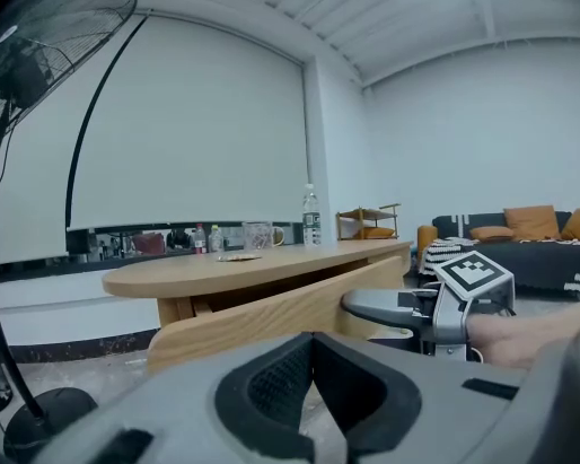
Q: I'm trying to figure out if the coffee table @ column 253, row 269 or the point at column 258, row 150 is closer to the camera. Which?
A: the coffee table @ column 253, row 269
Q: What's the distance between the drawer @ column 278, row 316 and the point at column 415, row 219, in meters? No need to be exact.
A: 2.2 m
Q: Which one's nearer, the point at column 362, row 184 or the drawer @ column 278, row 316?
A: the drawer @ column 278, row 316
Q: Distance of the coffee table @ column 253, row 269 relative to the point at column 362, row 184, in meters? No need to be exact.
A: 1.9 m
